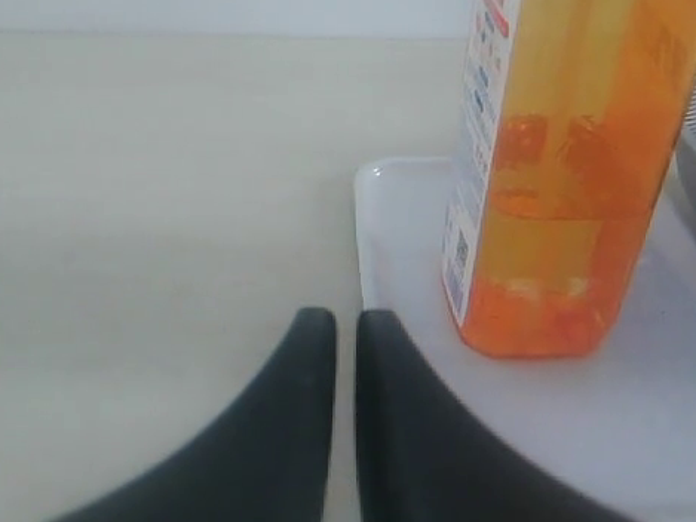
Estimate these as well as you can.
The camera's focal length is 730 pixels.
Q1. between the spot at [291, 402] and the spot at [451, 110] which is further from camera
A1. the spot at [451, 110]

Q2. I want to know how far the spot at [227, 48] is from the camera. Report lengths in m. No need to be exact.
A2. 0.63 m

Q3. Let me know the depth of the spot at [650, 454]. Report lengths in m. No need to be exact.
A3. 0.32 m

Q4. So how far away from us is the spot at [435, 413] in this picture? Report lengths in m. No need to be exact.
A4. 0.08 m

Q5. So how far away from us is the spot at [346, 257] in this picture? Report lengths in m. No need to be exact.
A5. 0.42 m

Q6. From the viewpoint of this shot, is the spot at [557, 292] under 0.2 m away? Return a boolean.
A6. false

Q7. The spot at [557, 292] is how far from the spot at [451, 110]? Report lengths in m. No need to be exact.
A7. 0.26 m

